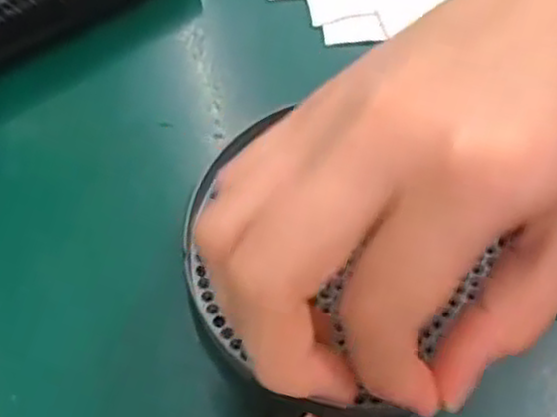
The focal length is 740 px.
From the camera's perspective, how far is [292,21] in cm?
31.7

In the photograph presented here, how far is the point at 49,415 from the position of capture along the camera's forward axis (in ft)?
0.80

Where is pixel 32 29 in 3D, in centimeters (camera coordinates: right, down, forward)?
(-9.8, -7.1, 29.3)

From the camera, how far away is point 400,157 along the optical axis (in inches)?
6.06

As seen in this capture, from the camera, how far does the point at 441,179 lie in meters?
0.15

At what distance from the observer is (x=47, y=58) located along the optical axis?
0.995 ft

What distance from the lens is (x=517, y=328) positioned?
182mm

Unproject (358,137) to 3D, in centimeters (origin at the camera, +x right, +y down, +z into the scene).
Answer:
(1.7, -1.5, 15.9)

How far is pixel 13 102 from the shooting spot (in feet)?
0.98

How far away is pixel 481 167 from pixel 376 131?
0.02 meters

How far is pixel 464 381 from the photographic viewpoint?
18.7 cm

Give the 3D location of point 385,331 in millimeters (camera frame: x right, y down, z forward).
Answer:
(24, 28, 165)

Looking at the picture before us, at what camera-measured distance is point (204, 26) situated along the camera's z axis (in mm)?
323

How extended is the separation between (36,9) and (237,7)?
0.280 feet
